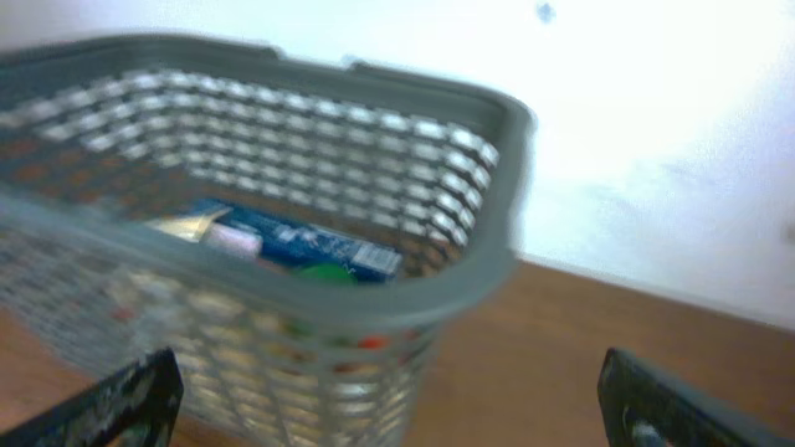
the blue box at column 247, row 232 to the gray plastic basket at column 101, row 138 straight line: 0.171m
